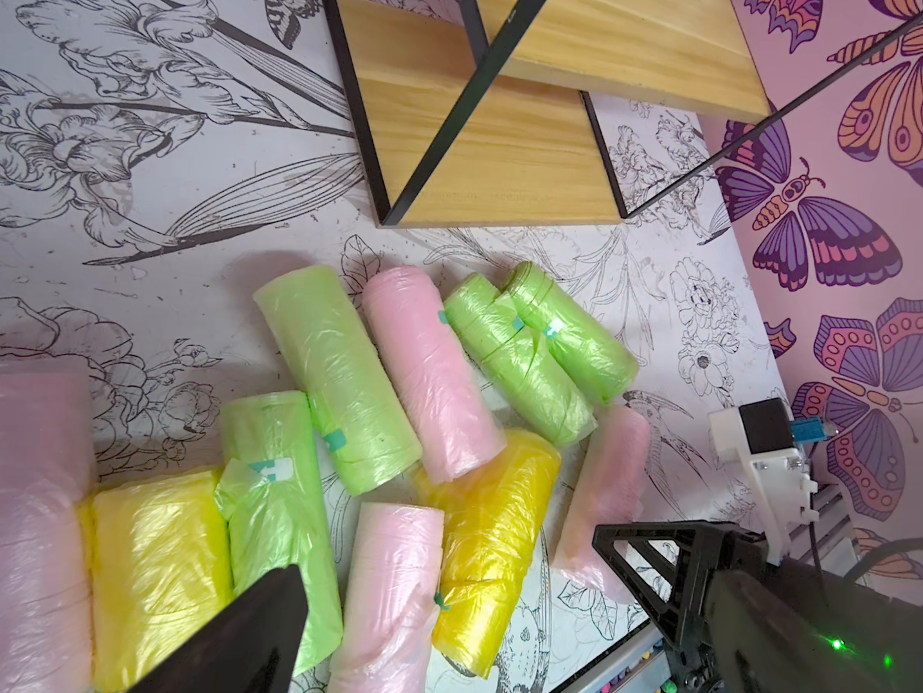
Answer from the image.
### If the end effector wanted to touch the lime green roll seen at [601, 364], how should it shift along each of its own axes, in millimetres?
Right by 79 millimetres, down by 91 millimetres, forward by 267 millimetres

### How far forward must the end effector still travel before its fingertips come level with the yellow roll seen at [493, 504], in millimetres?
154 millimetres

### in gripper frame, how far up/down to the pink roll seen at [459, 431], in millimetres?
Down by 88 millimetres

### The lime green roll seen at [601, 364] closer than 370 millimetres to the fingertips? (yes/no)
Yes

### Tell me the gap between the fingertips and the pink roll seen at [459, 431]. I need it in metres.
0.197 metres

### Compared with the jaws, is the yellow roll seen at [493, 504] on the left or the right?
Left

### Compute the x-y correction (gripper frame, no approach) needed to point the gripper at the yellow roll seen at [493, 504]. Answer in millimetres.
Left by 11 millimetres, down by 130 millimetres

